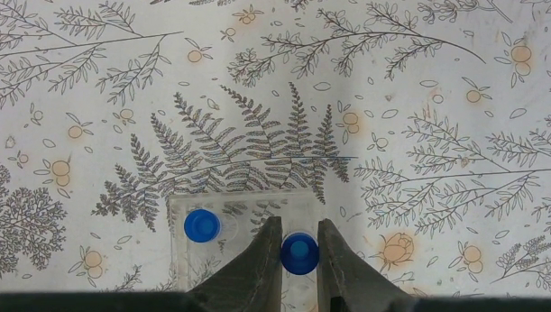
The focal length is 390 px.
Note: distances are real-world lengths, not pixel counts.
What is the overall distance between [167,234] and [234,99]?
0.092 m

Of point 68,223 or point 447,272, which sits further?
point 68,223

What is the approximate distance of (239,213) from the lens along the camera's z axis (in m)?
0.236

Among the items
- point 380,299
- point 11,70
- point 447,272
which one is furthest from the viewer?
point 11,70

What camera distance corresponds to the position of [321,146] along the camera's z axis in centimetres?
23.9

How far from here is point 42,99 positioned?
25.8 cm

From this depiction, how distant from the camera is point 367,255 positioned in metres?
0.226

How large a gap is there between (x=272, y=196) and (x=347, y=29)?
0.382ft

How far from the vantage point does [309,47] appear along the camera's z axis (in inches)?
9.88

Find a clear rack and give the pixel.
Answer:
(188, 271)

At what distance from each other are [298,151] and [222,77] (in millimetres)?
68

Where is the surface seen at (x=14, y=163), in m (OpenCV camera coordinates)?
(-0.161, 0.005, 0.252)

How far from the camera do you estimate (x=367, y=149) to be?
237mm

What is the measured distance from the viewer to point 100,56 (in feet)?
0.854

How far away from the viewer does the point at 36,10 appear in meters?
0.269

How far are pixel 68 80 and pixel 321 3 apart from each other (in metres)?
0.169

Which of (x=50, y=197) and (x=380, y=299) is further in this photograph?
(x=50, y=197)

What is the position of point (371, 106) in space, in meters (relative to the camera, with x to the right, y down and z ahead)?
(0.060, -0.030, 0.241)
